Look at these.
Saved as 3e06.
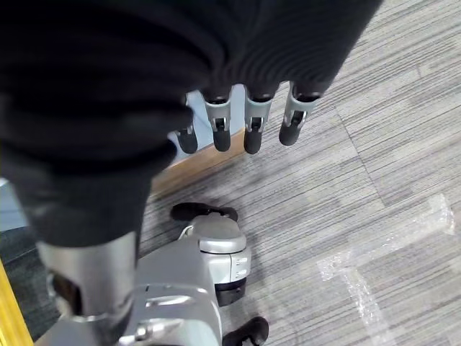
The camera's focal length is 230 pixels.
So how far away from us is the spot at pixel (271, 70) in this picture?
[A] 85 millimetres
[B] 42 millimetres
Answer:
[A]
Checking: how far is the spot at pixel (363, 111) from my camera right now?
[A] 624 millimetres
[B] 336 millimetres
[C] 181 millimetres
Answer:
[A]
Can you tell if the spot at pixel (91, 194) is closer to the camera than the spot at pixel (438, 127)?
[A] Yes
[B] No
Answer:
[A]
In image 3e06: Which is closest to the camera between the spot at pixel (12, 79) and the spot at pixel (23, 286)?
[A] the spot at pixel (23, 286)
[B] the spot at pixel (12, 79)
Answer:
[B]
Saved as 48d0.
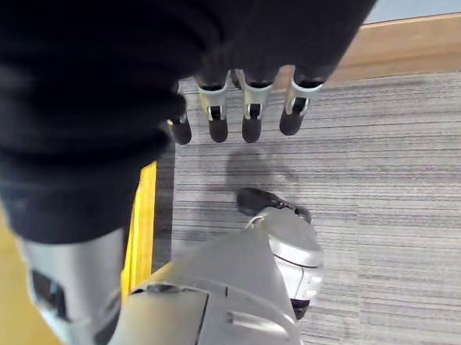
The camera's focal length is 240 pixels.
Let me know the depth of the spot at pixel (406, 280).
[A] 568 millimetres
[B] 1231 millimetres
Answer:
[A]
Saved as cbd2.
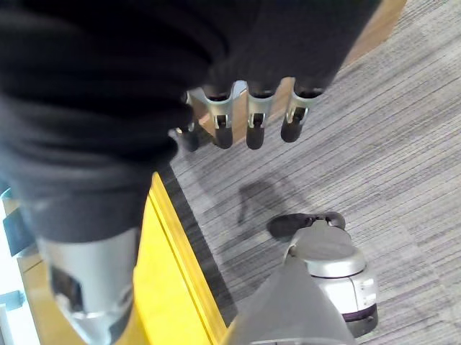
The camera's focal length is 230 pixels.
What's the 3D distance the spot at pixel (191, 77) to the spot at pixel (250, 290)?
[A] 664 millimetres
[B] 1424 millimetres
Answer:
[A]
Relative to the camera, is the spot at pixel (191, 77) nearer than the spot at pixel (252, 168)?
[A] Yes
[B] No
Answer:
[A]
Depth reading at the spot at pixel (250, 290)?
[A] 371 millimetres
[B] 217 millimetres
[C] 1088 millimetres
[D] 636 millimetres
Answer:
[D]
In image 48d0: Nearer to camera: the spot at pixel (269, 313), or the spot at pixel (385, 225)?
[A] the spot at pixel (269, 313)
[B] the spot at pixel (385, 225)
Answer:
[A]
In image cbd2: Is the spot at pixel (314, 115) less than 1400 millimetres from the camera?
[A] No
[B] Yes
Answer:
[B]
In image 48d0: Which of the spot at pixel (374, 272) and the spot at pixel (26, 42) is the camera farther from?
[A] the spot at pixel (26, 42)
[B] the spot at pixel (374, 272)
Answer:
[B]
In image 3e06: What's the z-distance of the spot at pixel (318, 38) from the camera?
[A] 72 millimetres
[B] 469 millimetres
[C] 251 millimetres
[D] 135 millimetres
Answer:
[A]
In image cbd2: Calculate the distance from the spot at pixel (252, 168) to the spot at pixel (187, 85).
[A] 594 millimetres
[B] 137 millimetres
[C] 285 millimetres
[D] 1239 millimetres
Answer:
[A]
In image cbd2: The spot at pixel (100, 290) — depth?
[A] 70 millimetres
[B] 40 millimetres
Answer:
[A]
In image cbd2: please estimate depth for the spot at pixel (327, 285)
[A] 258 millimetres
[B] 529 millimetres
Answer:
[A]
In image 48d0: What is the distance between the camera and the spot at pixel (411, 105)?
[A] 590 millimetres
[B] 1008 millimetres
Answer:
[A]
